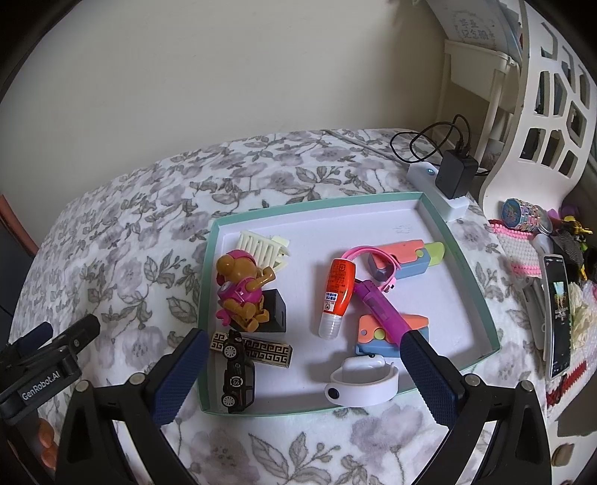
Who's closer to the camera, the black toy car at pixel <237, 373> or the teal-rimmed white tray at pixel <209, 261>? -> the black toy car
